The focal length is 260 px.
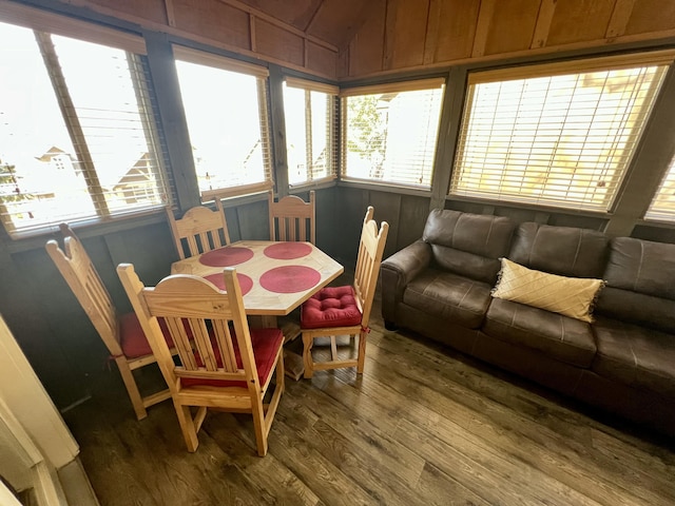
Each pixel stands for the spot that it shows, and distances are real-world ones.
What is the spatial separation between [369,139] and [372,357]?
224 cm

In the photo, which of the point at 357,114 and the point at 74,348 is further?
the point at 357,114

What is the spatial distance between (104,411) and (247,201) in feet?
5.48

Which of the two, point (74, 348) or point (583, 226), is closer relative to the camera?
point (74, 348)

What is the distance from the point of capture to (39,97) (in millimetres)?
1244

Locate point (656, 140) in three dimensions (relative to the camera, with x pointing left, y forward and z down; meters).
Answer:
(-2.07, 1.68, -0.73)

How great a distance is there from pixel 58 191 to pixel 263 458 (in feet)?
5.77

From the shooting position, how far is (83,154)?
1.41 meters

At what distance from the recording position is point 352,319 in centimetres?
163

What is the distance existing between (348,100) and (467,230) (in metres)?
1.89

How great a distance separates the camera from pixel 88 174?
56.9 inches

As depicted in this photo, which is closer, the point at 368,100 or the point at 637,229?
the point at 637,229

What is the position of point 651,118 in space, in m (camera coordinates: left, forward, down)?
(-2.03, 1.67, -0.87)

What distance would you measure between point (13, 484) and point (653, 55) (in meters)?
3.88

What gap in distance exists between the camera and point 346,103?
9.38 ft

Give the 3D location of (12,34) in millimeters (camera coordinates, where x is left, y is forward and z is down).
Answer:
(1430, 1138, -962)

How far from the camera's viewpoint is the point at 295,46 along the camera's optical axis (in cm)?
227

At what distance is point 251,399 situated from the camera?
1179 mm

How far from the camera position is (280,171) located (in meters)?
2.46

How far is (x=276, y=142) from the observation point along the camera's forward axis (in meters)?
2.36

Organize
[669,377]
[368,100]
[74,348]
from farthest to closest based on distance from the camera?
[368,100] → [74,348] → [669,377]

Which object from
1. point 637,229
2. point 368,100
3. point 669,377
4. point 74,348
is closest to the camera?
point 669,377

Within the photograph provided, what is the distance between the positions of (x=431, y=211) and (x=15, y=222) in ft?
9.20
